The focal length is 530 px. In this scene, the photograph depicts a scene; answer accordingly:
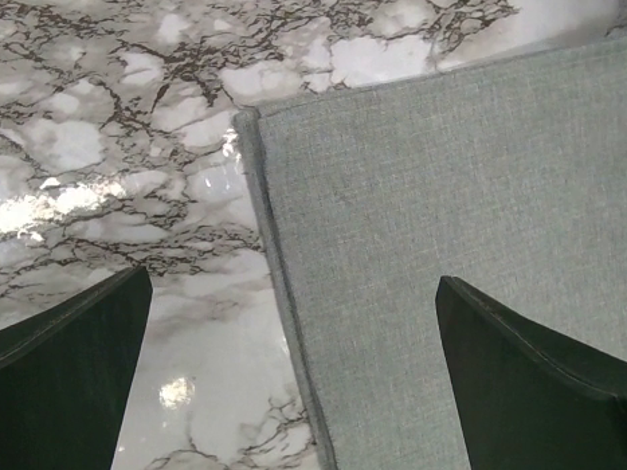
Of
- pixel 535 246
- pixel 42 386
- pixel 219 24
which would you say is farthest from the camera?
pixel 535 246

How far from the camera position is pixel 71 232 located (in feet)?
0.742

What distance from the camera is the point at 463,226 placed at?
29.7 cm

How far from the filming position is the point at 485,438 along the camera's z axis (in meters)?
0.110

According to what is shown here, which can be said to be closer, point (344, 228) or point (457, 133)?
point (344, 228)

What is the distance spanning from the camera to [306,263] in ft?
0.867

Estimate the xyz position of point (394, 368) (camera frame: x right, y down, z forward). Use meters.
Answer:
(0.043, 0.072, 0.284)

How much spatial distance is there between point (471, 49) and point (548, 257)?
132mm

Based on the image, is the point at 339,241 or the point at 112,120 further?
the point at 339,241

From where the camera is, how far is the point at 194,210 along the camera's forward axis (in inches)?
9.62

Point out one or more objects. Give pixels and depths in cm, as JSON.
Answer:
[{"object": "napkin", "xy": [482, 204], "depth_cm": 30.1}]

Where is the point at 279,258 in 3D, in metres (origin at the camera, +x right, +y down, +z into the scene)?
(-0.017, 0.011, 0.260)

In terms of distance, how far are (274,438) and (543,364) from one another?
0.202 metres

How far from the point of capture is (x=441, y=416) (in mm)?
295

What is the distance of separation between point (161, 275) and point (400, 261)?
4.88 inches

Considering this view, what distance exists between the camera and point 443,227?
293 millimetres

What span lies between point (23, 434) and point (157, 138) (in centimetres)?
17.0

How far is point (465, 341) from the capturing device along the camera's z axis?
0.124m
